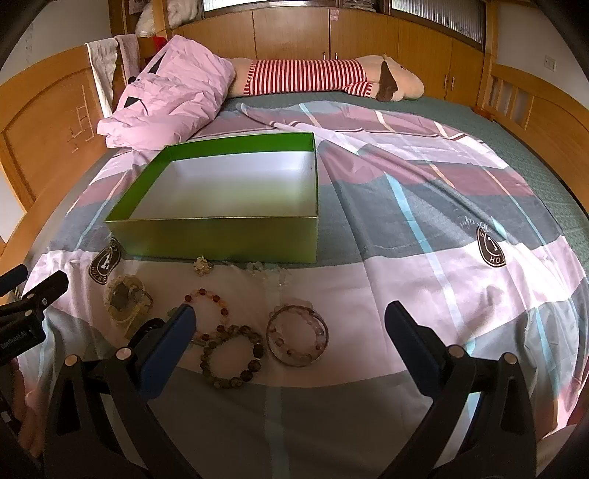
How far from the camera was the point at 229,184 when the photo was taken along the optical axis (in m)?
0.371

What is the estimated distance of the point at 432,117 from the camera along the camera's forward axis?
0.666 metres

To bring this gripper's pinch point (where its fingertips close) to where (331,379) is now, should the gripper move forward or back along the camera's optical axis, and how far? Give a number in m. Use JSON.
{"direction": "forward", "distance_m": 0.044}

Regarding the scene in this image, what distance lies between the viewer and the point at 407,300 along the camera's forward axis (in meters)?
0.219

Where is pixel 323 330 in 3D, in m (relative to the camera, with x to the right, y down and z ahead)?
(0.031, 0.087, 0.207)

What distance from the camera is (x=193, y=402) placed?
157 mm

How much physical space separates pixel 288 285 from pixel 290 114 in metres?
0.565

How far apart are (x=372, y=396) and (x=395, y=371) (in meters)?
0.033

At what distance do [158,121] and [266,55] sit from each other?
0.780m

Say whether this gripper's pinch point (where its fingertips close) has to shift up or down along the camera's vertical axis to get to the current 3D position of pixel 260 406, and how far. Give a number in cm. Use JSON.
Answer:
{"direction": "down", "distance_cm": 10.9}

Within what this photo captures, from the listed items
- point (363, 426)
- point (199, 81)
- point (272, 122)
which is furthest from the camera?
point (199, 81)

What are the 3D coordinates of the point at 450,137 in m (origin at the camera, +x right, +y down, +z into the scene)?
(0.491, -0.317, 0.520)

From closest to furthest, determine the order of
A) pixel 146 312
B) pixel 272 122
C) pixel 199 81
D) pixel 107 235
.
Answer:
1. pixel 146 312
2. pixel 107 235
3. pixel 272 122
4. pixel 199 81

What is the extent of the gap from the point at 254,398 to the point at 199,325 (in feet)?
0.313

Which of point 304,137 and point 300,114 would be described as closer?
point 304,137

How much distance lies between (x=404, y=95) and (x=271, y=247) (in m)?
0.981

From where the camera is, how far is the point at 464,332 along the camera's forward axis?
0.182 meters

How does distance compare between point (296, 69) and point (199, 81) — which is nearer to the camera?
point (199, 81)

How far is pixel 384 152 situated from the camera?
1.255 ft

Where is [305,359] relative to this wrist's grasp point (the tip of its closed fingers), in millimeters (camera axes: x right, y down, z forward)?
(12, 73, 59)

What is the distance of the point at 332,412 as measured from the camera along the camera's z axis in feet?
0.498

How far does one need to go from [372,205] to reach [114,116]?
0.744 m

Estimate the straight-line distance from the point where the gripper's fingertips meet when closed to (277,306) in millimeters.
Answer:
104

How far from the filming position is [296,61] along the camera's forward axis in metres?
0.792

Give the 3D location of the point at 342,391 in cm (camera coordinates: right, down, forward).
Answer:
(4.5, 13.4, 16.4)

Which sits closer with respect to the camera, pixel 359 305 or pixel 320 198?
pixel 359 305

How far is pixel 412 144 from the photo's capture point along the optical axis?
47.6 cm
